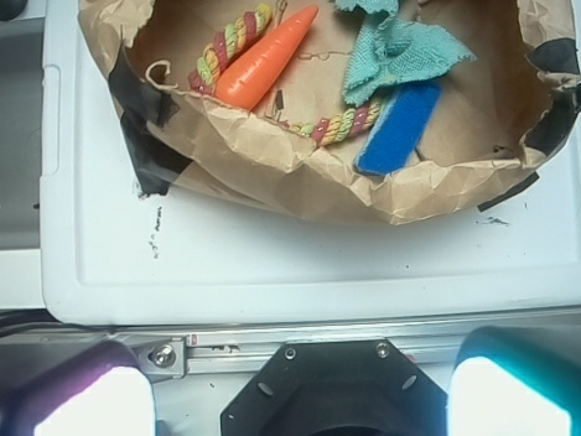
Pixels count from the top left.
Input: Please report the distance between the lens and the spot at pixel 112,270. Measure in m. Number only.
Output: 0.285
Input: Distance between the spot at pixel 22,320 and the spot at pixel 212,211 please
Measure in m. Number only.
Output: 0.164
Input: Need depth of the spot at pixel 284,218 from the camera. Measure in m. Number only.
Output: 0.286
Input: how far away is the spot at pixel 22,320 from the camera in this shot
Measure in m. Number only.
Output: 0.291
Input: how far the spot at pixel 539,299 from the spot at pixel 489,302
Measure in m. Number only.
Output: 0.036
